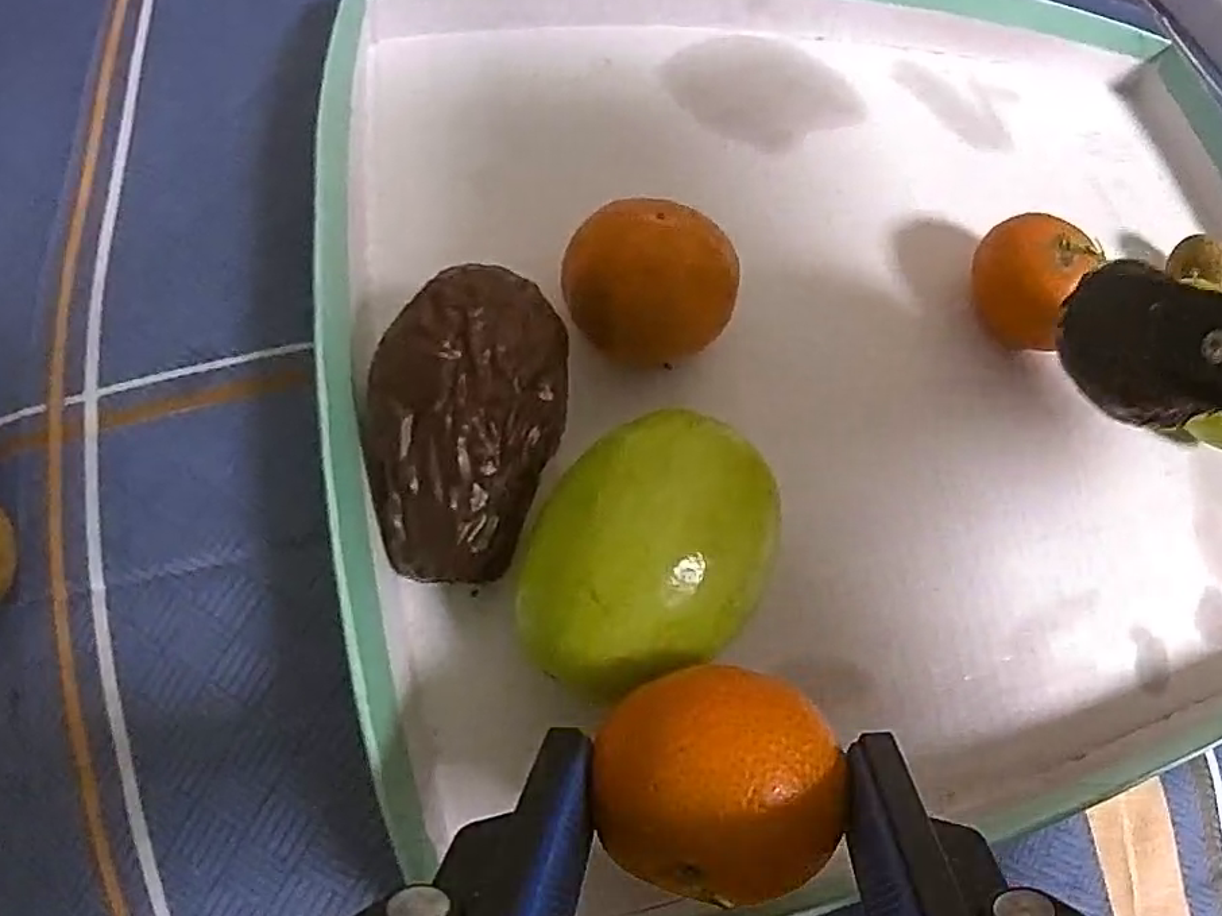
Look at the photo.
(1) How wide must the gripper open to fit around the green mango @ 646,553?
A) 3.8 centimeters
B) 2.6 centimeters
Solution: A)
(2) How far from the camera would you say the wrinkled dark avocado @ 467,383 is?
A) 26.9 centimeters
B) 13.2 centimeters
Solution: B)
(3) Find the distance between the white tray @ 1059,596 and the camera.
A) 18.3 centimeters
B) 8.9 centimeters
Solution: A)
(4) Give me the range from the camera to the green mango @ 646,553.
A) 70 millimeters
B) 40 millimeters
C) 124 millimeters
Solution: C)
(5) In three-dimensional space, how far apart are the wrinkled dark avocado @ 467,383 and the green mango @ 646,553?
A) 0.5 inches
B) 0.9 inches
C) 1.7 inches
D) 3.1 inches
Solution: C)
